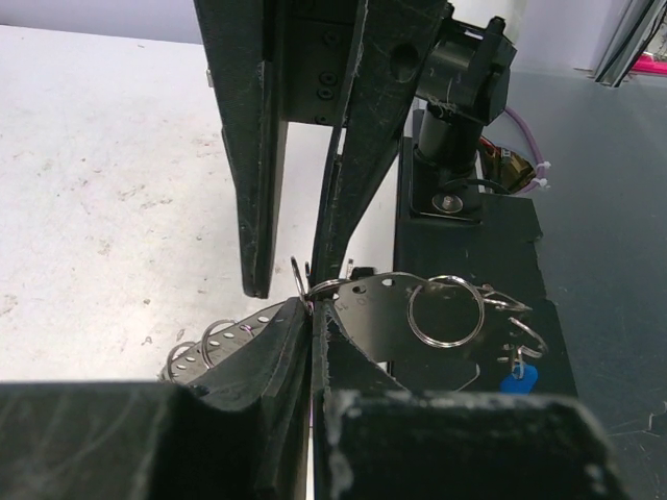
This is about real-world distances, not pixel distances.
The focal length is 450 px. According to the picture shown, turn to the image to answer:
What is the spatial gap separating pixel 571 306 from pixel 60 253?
1.444 ft

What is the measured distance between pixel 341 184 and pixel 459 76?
306 millimetres

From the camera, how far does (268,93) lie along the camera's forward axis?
12.7 centimetres

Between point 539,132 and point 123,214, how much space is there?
0.492m

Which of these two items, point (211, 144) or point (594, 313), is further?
point (211, 144)

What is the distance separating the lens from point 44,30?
70.2cm

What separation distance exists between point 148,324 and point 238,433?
1.077 feet

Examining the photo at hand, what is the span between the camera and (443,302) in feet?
0.472

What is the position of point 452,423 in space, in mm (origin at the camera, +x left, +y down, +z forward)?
(-8, 12, 31)

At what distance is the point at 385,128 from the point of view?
131mm

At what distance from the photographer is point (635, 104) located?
2.075ft

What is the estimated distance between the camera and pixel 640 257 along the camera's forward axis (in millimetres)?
423

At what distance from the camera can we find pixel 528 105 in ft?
2.013

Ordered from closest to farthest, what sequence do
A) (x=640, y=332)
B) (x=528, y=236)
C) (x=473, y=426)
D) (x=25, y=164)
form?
1. (x=473, y=426)
2. (x=640, y=332)
3. (x=528, y=236)
4. (x=25, y=164)

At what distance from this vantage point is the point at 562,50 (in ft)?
2.253

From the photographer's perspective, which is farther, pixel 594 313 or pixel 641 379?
pixel 594 313

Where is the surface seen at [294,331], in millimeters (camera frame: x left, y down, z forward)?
(9, 20, 109)
